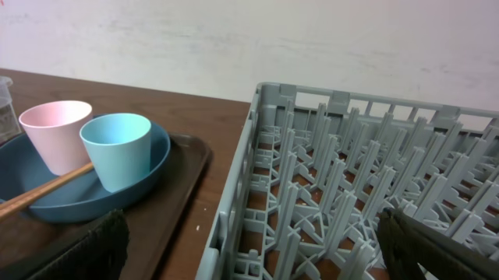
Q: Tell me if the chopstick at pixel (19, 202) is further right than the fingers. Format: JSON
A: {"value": false}
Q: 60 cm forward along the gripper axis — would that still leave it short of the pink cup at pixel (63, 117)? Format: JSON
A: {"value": false}
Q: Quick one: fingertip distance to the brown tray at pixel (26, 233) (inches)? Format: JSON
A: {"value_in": 12}
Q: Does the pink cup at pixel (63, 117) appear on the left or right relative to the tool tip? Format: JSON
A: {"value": "left"}
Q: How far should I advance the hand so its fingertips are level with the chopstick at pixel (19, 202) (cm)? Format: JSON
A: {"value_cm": 11}
